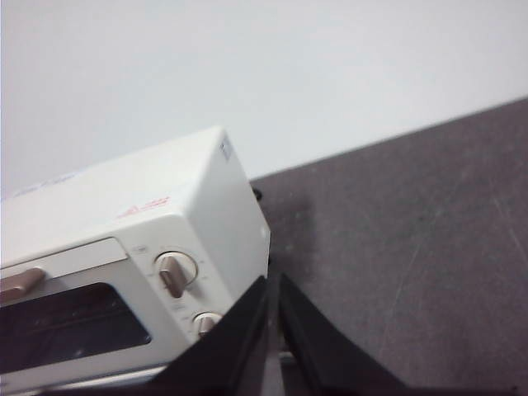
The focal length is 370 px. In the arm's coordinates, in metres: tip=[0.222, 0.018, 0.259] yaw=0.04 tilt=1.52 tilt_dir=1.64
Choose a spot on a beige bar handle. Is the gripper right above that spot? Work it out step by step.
Beige bar handle: pixel (15, 286)
Going straight down, the gripper lands: below the picture
Offset right in the picture: about -0.234 m
Offset up in the picture: about 0.142 m
Picture right, in the arm's axes = (cos(yaw), sin(yaw)) = (cos(0.04), sin(0.04)) = (0.999, 0.040)
Picture up, in the arm's axes = (-sin(yaw), cos(yaw)) = (-0.040, 0.999)
Move = offset right * picture right + offset up * picture up = -0.234 * (0.999, 0.040) + 0.142 * (-0.040, 0.999) = (-0.239, 0.132) m
New position = tip + move = (0.222, 0.018) + (-0.239, 0.132) = (-0.017, 0.150) m
Distance to move = sqrt((-0.239)^2 + 0.132^2) = 0.273 m
Lined up (within 0.02 m)? 0.273 >= 0.02, so no
